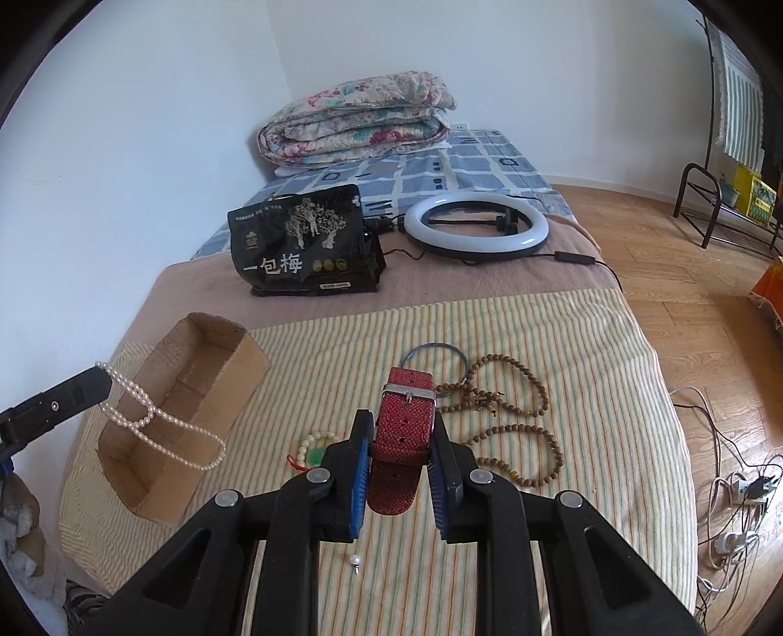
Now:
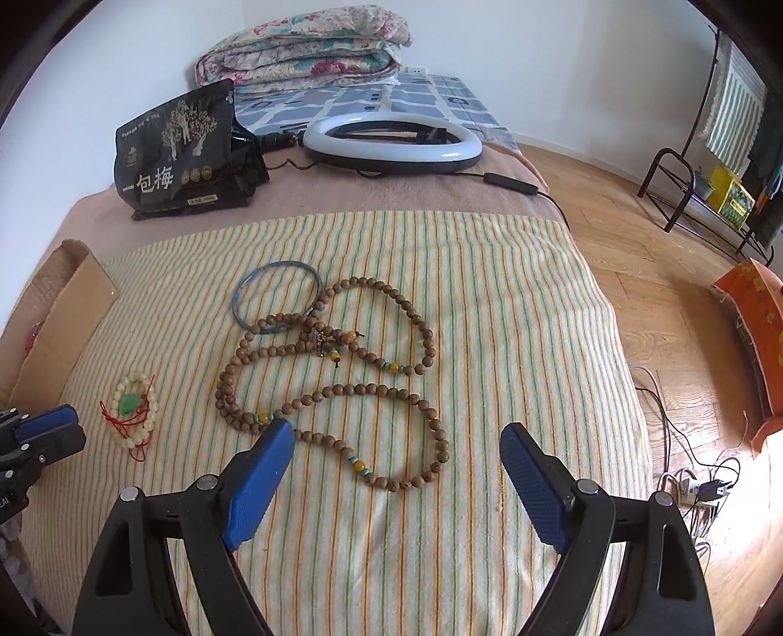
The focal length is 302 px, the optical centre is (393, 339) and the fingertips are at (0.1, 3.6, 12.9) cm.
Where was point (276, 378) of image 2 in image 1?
[451, 427]
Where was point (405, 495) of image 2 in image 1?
[541, 488]
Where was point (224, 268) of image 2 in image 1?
[382, 348]
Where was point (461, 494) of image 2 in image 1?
[572, 485]
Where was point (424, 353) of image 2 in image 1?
[542, 402]
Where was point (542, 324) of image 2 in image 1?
[610, 373]
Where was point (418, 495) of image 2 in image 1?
[548, 487]
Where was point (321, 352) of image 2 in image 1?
[479, 408]
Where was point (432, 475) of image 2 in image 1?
[555, 474]
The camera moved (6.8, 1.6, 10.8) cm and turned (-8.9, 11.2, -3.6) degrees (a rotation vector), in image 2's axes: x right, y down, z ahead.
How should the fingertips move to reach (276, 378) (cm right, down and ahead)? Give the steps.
In image 1: (451, 427)
Lens distortion: too large to triangulate
Estimated depth ≈ 17.7 cm
Right of the camera ≈ -7.3 cm
Down from the camera ≈ 2.4 cm
From the fingertips = (right, down, depth) - fingertips = (-7.3, 2.4, 17.7) - (0.1, 3.6, 12.9) = (-7.4, -1.2, 4.8) cm
Between the fingers? no
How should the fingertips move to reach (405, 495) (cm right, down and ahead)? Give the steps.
In image 1: (541, 488)
Lens distortion: too large to triangulate
Estimated depth ≈ 14.6 cm
Right of the camera ≈ 0.6 cm
Down from the camera ≈ 8.3 cm
From the fingertips = (right, down, depth) - fingertips = (0.6, 8.3, 14.6) - (0.1, 3.6, 12.9) = (0.5, 4.7, 1.7) cm
Between the fingers? no
